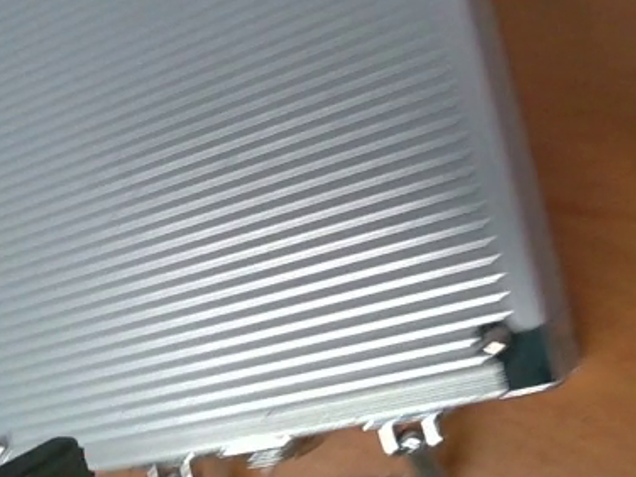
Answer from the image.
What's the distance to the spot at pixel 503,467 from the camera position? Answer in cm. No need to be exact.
It's about 22 centimetres away.
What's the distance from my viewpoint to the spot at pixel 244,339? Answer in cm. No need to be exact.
Close to 20 centimetres.
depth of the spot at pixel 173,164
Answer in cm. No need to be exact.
That's 22 centimetres.
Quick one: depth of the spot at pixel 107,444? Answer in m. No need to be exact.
Looks like 0.22 metres.
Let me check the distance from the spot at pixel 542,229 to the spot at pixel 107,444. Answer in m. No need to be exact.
About 0.16 metres, straight-line.
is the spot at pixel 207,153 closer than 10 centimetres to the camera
No.
